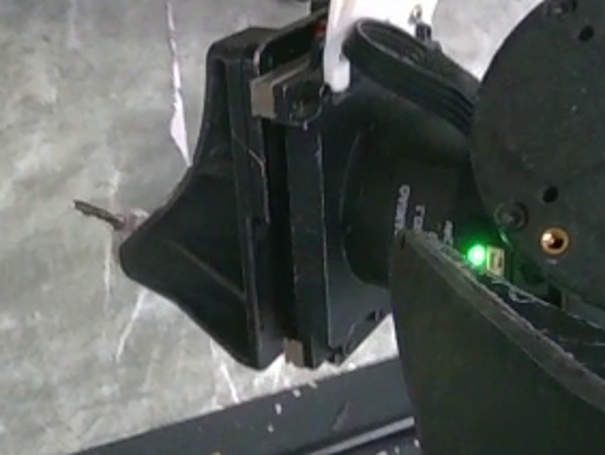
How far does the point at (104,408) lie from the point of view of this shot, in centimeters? 32.0 centimeters
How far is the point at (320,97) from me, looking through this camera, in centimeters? 20.6 centimeters
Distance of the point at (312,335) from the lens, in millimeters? 239 millimeters
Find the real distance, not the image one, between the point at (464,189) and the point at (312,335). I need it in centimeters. 6.1 centimeters
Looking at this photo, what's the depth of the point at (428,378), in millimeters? 131 millimeters
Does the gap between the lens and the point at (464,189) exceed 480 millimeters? no
